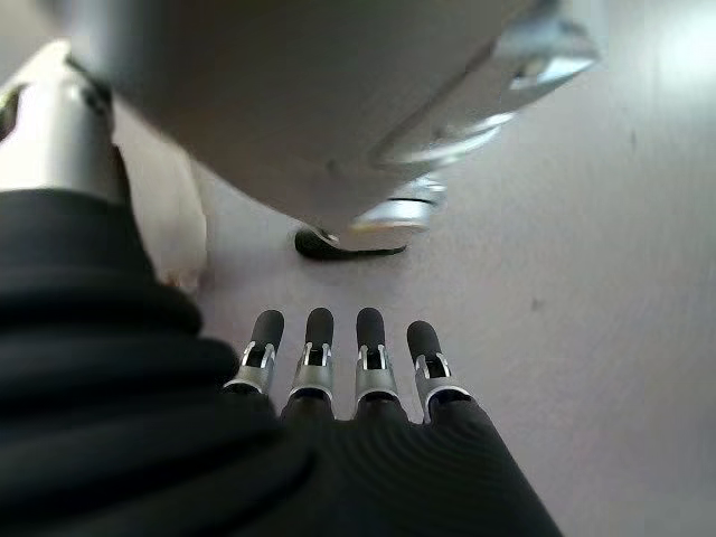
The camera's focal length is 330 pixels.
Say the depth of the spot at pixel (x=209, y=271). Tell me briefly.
54.0 cm or so.

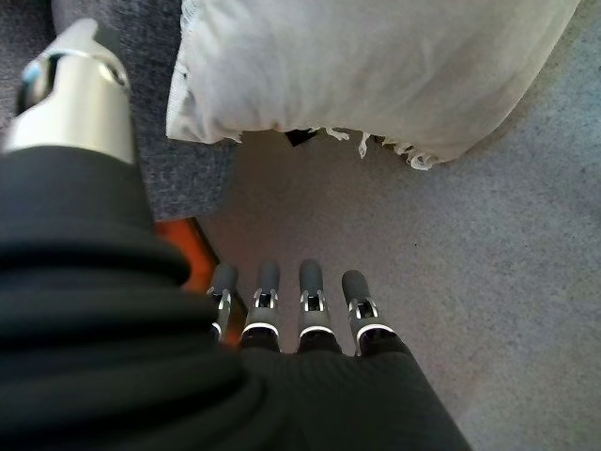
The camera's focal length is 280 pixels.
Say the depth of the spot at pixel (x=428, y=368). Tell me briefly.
41.5 cm or so.

